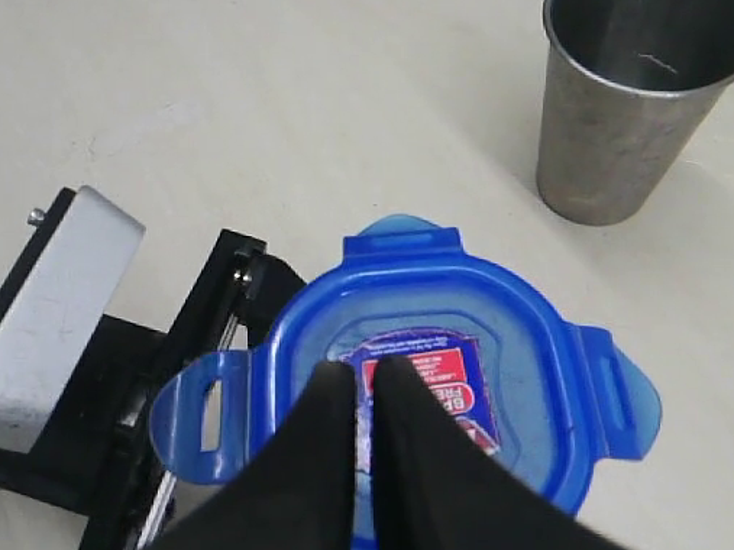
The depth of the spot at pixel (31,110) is 48.0 cm.
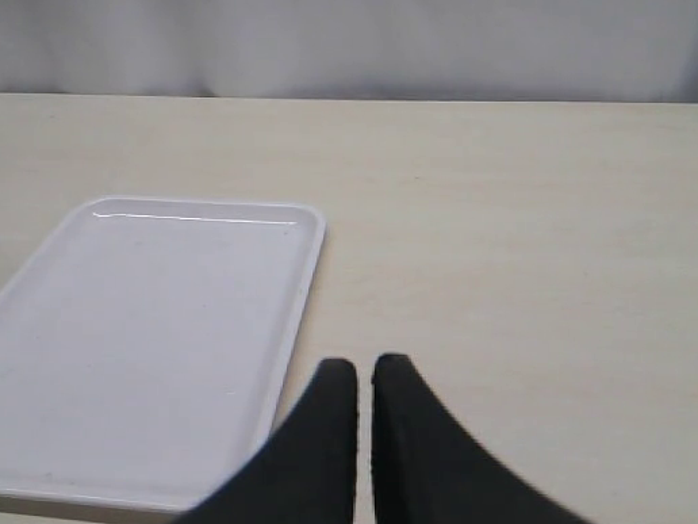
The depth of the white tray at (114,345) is 40.5 cm.
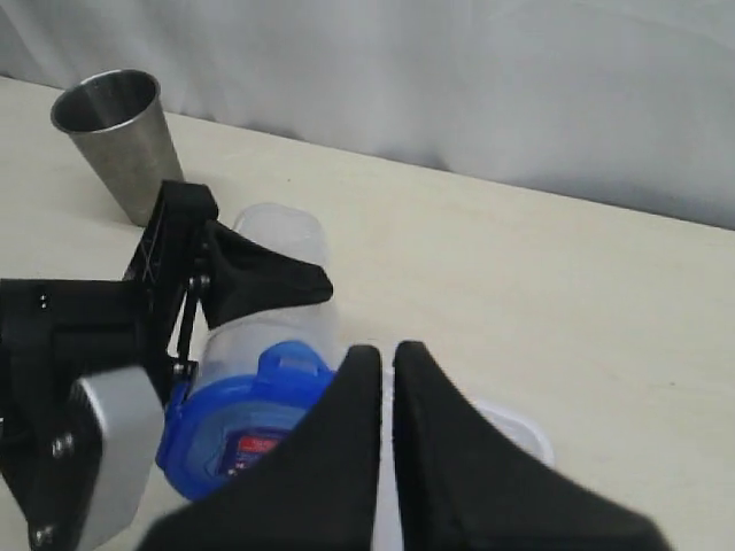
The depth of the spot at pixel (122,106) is 53.4 cm.
